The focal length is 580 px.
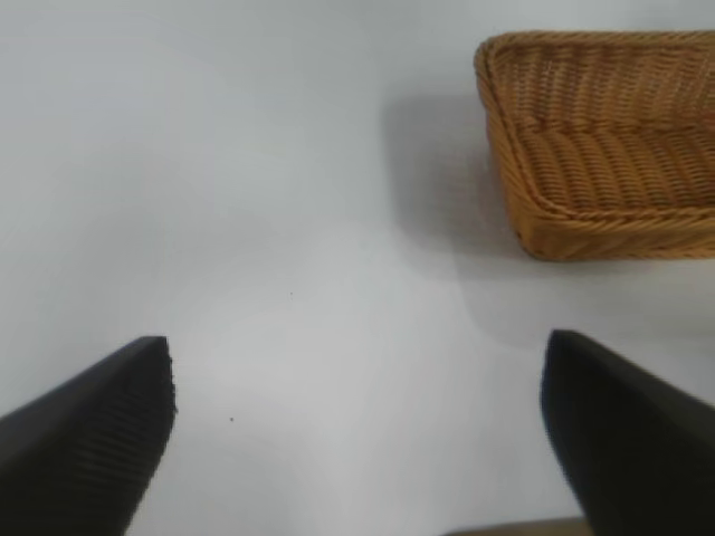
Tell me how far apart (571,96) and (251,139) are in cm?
27.9

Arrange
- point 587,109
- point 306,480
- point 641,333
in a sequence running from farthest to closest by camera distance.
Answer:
point 587,109
point 641,333
point 306,480

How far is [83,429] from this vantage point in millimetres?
88

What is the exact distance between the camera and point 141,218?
0.45m

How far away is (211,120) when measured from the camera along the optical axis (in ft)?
1.69

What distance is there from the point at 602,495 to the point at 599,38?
1.464 ft

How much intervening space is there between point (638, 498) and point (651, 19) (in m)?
0.68

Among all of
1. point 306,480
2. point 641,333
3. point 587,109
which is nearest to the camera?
point 306,480

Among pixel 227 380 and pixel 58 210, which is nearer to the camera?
pixel 227 380

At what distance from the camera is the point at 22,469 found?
72 mm

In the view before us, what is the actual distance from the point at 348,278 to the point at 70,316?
7.61 inches

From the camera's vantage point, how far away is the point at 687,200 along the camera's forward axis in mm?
468

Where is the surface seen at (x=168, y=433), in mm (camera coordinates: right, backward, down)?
(-41, -122, 38)

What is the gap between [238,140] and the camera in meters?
0.50

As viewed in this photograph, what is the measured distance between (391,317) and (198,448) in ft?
0.50

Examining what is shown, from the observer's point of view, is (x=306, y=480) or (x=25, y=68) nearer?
(x=306, y=480)

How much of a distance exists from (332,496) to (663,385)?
284mm

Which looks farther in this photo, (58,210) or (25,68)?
(25,68)

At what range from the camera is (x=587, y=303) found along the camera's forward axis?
16.86 inches

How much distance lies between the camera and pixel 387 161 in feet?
1.64

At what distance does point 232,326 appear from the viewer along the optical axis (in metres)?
0.40

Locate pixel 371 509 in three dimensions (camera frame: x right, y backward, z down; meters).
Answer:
(0.004, -0.339, 0.150)

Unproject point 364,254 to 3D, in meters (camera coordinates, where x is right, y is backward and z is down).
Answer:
(0.000, -0.443, 0.001)
